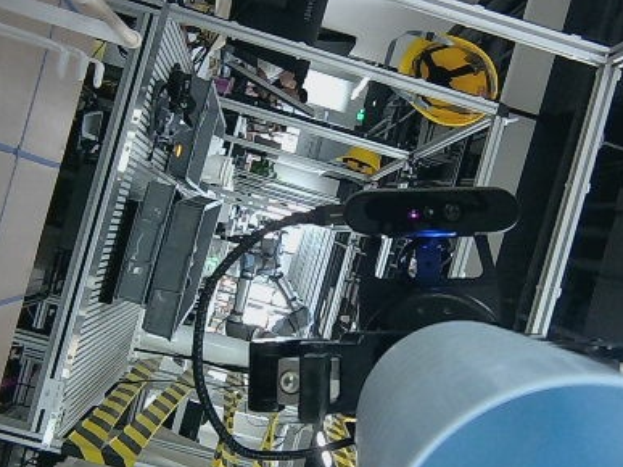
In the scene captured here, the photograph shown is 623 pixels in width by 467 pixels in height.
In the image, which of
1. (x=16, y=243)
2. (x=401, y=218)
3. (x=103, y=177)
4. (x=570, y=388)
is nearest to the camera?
(x=570, y=388)

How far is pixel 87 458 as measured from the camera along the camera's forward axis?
2.094 meters

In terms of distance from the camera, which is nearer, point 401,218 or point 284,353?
point 284,353

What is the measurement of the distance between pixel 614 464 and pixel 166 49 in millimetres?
1973

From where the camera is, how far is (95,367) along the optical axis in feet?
7.781

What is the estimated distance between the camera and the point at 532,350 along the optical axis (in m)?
0.161

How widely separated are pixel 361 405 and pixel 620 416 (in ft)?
0.215

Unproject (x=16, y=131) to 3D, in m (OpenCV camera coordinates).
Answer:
(-0.419, -0.145, 1.066)

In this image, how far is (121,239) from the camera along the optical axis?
2.178 m

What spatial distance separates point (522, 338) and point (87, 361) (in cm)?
217.7

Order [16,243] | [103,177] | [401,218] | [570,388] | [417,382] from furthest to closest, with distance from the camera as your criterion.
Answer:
[103,177], [16,243], [401,218], [570,388], [417,382]

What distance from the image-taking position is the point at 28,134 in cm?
112.5

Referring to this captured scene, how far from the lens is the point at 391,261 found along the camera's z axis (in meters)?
0.371

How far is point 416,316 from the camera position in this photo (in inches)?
13.51

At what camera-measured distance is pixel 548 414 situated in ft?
0.673

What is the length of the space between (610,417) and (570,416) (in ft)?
0.061

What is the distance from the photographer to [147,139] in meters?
2.134

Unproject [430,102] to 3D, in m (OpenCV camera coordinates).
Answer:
(0.332, -0.366, 2.100)

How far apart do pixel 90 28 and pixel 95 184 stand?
42.45 inches

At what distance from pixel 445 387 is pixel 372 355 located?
14.6 cm

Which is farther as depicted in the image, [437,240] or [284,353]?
[437,240]

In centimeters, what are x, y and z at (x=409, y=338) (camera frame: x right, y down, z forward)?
(2.7, 2.9, 20.7)

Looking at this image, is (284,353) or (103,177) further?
(103,177)
